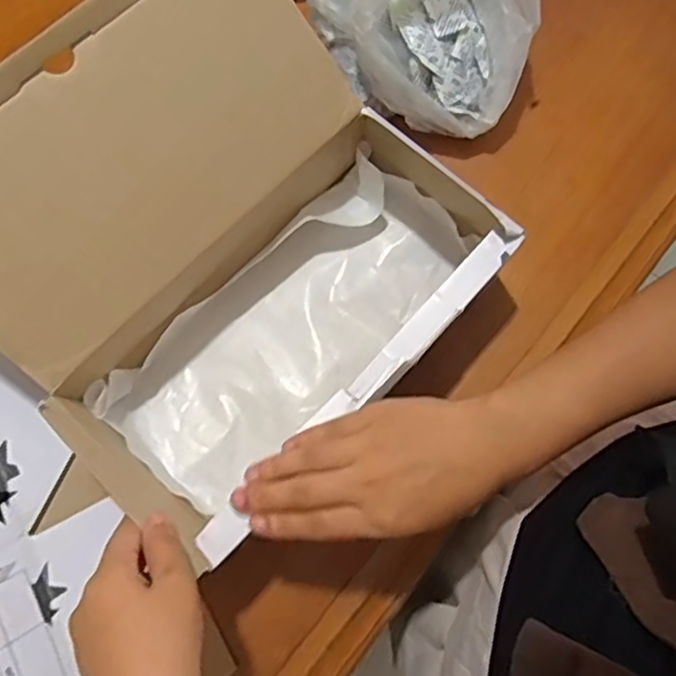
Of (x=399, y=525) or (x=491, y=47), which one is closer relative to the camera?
(x=399, y=525)

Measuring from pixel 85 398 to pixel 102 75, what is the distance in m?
0.22

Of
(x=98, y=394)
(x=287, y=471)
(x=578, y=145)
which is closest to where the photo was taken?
(x=287, y=471)

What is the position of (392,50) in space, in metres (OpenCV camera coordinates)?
(0.044, -0.225, 0.486)

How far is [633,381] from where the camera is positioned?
1.172 ft

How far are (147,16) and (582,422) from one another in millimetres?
345

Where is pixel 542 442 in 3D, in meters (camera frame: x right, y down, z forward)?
(0.112, 0.054, 0.370)

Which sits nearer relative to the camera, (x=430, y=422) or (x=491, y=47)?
(x=430, y=422)

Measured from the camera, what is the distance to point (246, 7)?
397mm

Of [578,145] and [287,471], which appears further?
[578,145]

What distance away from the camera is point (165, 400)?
0.52 m

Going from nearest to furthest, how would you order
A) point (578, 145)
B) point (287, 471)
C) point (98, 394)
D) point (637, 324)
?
point (637, 324) < point (287, 471) < point (98, 394) < point (578, 145)

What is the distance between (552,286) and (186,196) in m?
0.31

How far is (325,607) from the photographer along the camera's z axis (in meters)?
0.50

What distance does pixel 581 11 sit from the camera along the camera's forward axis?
56.7 centimetres

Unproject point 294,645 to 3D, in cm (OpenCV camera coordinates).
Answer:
(-2.8, 20.3, 49.5)

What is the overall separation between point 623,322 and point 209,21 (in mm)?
307

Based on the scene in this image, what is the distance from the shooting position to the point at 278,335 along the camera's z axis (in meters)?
0.52

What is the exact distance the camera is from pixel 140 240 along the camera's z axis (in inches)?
16.80

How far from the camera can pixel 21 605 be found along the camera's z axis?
441 millimetres

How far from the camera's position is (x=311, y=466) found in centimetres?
39.2

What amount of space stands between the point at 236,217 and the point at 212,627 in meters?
0.28

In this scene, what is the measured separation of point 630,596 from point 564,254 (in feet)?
0.98
